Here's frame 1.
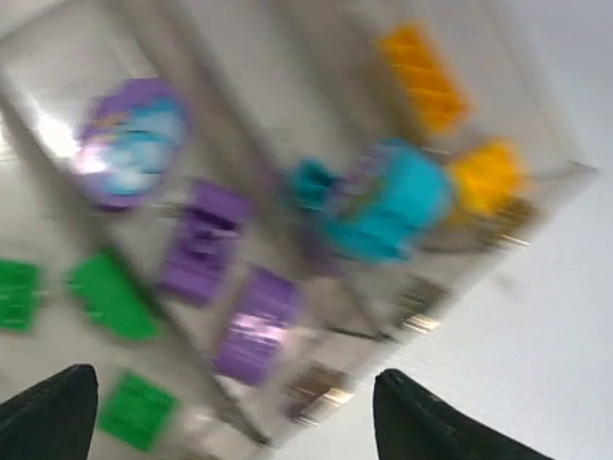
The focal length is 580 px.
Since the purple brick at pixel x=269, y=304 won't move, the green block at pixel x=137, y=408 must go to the right in the image to meet it.
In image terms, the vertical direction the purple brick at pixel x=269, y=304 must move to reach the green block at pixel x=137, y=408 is down.
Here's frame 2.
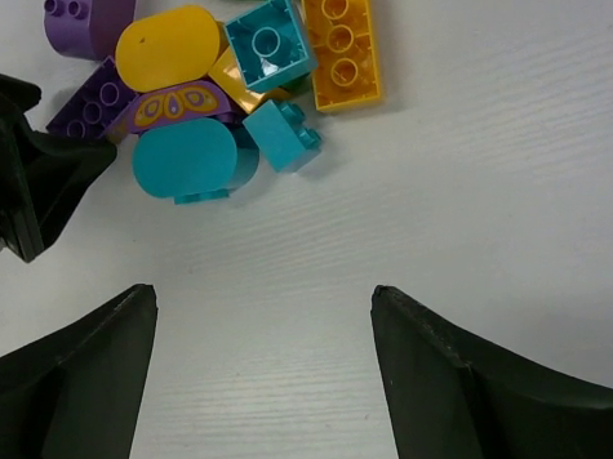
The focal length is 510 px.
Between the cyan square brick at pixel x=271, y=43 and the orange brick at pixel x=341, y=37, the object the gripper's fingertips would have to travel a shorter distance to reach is the cyan square brick.
